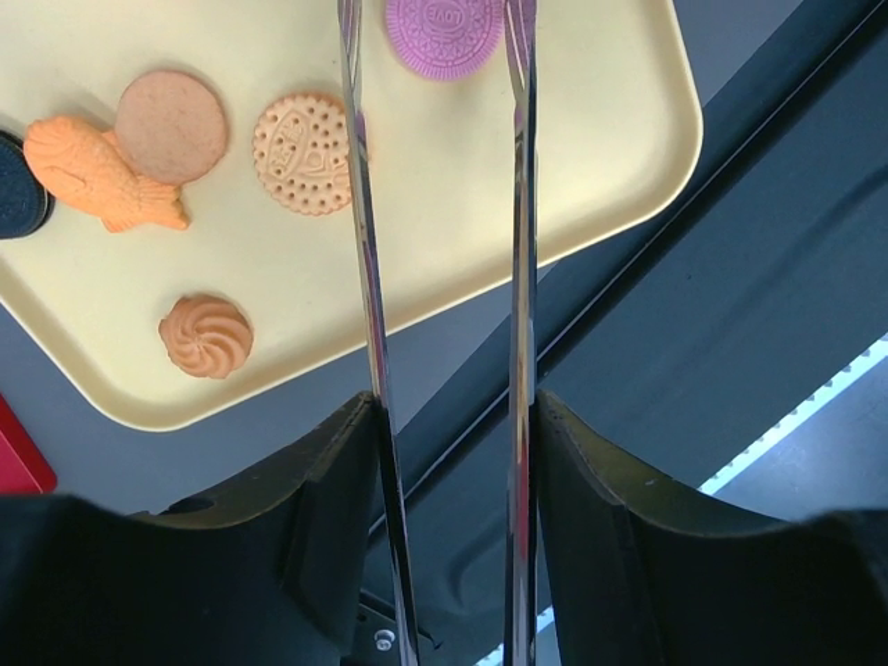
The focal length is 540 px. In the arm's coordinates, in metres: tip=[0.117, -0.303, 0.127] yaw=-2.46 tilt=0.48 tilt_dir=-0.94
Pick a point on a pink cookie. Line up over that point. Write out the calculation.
Pink cookie: pixel (441, 38)
Spot straight below the gripper: (450, 283)
Offset right in the image ≈ -0.003 m
Offset up in the image ≈ 0.101 m
Image right, in the arm's axes = (cos(yaw), sin(yaw)) = (cos(-2.46), sin(-2.46)) = (-0.777, -0.630)
Image up, in the arm's axes = (-sin(yaw), cos(yaw)) = (0.630, -0.777)
Move = offset right * image right + offset up * image up = -0.003 * (-0.777, -0.630) + 0.101 * (0.630, -0.777) = (0.066, -0.077) m
New position = tip + move = (0.117, -0.303) + (0.066, -0.077) = (0.183, -0.380) m
Length of the move = sqrt(0.066^2 + (-0.077)^2) = 0.101 m
Lined up already (within 0.02 m)? 0.101 >= 0.02, so no
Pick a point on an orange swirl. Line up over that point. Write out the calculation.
Orange swirl: pixel (204, 332)
Spot straight below the gripper: (450, 283)
Offset right in the image ≈ -0.114 m
Offset up in the image ≈ -0.018 m
Image right, in the arm's axes = (cos(yaw), sin(yaw)) = (cos(-2.46), sin(-2.46)) = (-0.777, -0.630)
Image up, in the arm's axes = (-sin(yaw), cos(yaw)) = (0.630, -0.777)
Move = offset right * image right + offset up * image up = -0.114 * (-0.777, -0.630) + (-0.018) * (0.630, -0.777) = (0.077, 0.086) m
New position = tip + move = (0.117, -0.303) + (0.077, 0.086) = (0.194, -0.217) m
Length of the move = sqrt(0.077^2 + 0.086^2) = 0.115 m
Lined up already (within 0.02 m)? 0.115 >= 0.02, so no
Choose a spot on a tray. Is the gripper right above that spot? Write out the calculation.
Tray: pixel (88, 290)
Spot straight below the gripper: (450, 283)
Offset right in the image ≈ -0.171 m
Offset up in the image ≈ -0.001 m
Image right, in the arm's axes = (cos(yaw), sin(yaw)) = (cos(-2.46), sin(-2.46)) = (-0.777, -0.630)
Image up, in the arm's axes = (-sin(yaw), cos(yaw)) = (0.630, -0.777)
Move = offset right * image right + offset up * image up = -0.171 * (-0.777, -0.630) + (-0.001) * (0.630, -0.777) = (0.132, 0.109) m
New position = tip + move = (0.117, -0.303) + (0.132, 0.109) = (0.249, -0.194) m
Length of the move = sqrt(0.132^2 + 0.109^2) = 0.171 m
Lined up (within 0.02 m)? 0.171 >= 0.02, so no
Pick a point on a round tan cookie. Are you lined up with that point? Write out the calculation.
Round tan cookie: pixel (300, 139)
Spot straight below the gripper: (450, 283)
Offset right in the image ≈ -0.061 m
Offset up in the image ≈ 0.065 m
Image right, in the arm's axes = (cos(yaw), sin(yaw)) = (cos(-2.46), sin(-2.46)) = (-0.777, -0.630)
Image up, in the arm's axes = (-sin(yaw), cos(yaw)) = (0.630, -0.777)
Move = offset right * image right + offset up * image up = -0.061 * (-0.777, -0.630) + 0.065 * (0.630, -0.777) = (0.088, -0.012) m
New position = tip + move = (0.117, -0.303) + (0.088, -0.012) = (0.205, -0.315) m
Length of the move = sqrt(0.088^2 + (-0.012)^2) = 0.089 m
Lined up (within 0.02 m)? 0.089 >= 0.02, so no
